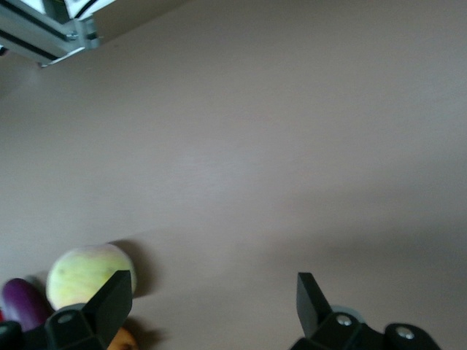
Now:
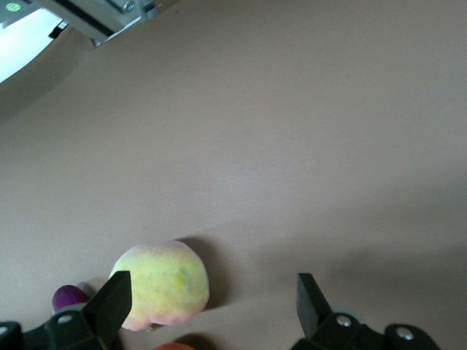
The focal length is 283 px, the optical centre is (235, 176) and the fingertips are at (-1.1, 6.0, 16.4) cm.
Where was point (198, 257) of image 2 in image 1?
[126, 257]
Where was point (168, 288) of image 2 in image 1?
[97, 283]
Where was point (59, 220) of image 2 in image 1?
[7, 221]
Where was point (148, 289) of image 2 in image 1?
[81, 285]
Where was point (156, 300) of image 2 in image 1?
[87, 293]
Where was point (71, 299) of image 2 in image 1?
[20, 291]
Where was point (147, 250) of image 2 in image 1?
[81, 253]
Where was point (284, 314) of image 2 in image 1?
[207, 300]
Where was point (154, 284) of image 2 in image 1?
[85, 281]
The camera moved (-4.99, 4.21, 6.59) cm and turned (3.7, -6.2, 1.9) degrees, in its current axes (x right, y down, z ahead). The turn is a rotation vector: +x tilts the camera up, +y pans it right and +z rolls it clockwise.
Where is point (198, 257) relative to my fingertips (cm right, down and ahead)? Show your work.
Same point in image 1: (126, 257)
Lens distortion: small
Without the rotation = (126, 257) rotated by (-3.7, 6.2, -1.9) degrees = (161, 277)
Shift in x = 161 - 198 = -37 px
Pixels from centre = 161 - 235 = -74 px
Depth = (focal length × move right - pixels from centre × move ahead) / shift = (283 × (-4.99) - (-74) × 6.59) / (-37) = (-1412.17 - (-487.66)) / (-37) = -924.51 / (-37) = 25.0 cm
Right of the camera = (x - centre x) × depth / focal length = (198 - 235) × 25.0 / 283 = -3.3 cm
Down from the camera = (y - centre y) × depth / focal length = (257 - 176) × 25.0 / 283 = 7.2 cm
Offset = (right, down, depth) - fingertips = (-3.3, 7.2, 25.0) - (-1.1, 6.0, 16.4) = (-2.2, 1.2, 8.6) cm
If I closed now, would that point be between the fingertips? no
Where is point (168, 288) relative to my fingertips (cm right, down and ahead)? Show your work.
Same point in image 1: (97, 283)
Lens distortion: small
Without the rotation = (97, 283) rotated by (-3.7, 6.2, -1.9) degrees = (134, 303)
Shift in x = 134 - 168 = -34 px
Pixels from centre = 134 - 235 = -101 px
Depth = (focal length × move right - pixels from centre × move ahead) / shift = (283 × (-4.99) - (-101) × 6.59) / (-34) = (-1412.17 - (-665.59)) / (-34) = -746.58 / (-34) = 22.0 cm
Right of the camera = (x - centre x) × depth / focal length = (168 - 235) × 22.0 / 283 = -5.2 cm
Down from the camera = (y - centre y) × depth / focal length = (288 - 176) × 22.0 / 283 = 8.7 cm
Offset = (right, down, depth) - fingertips = (-5.2, 8.7, 22.0) - (-1.1, 6.0, 16.4) = (-4.1, 2.7, 5.6) cm
If I closed now, would that point be between the fingertips? no
